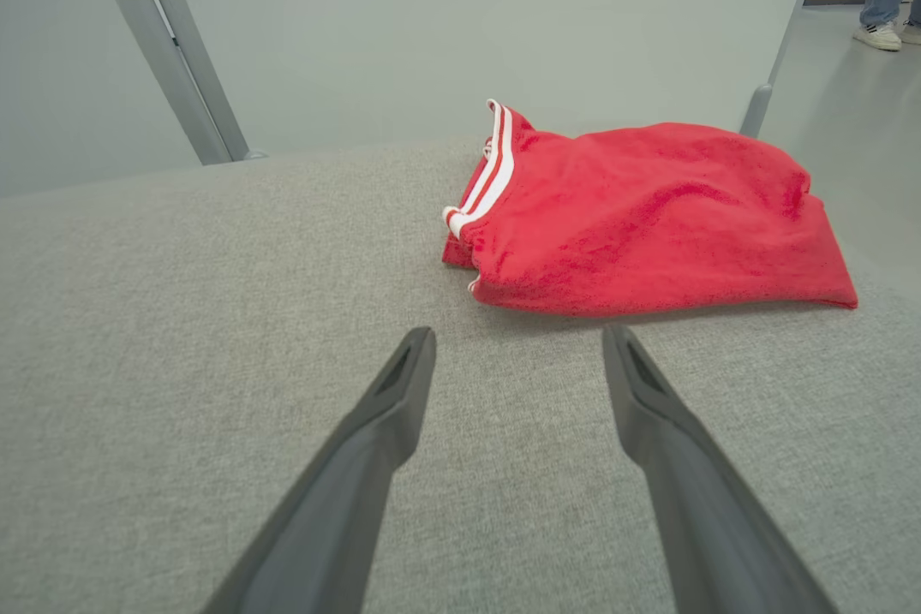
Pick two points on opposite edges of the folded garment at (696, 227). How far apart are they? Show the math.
Physical size: about 19.5 cm
Edges: (461, 199), (838, 245)
Apparent size = sqrt((838 - 461)^2 + (245 - 199)^2) = 380 px
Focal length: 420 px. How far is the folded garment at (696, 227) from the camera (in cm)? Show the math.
Depth = focal length * physical size / apparent size = 420 * 19.5 / 380 = 21.6 cm
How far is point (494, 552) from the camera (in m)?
0.14
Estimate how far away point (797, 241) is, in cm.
20.7
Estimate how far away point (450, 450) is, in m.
0.16
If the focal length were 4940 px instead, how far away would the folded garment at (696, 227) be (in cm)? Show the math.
Depth = focal length * physical size / apparent size = 4940 * 19.5 / 380 = 253.5 cm
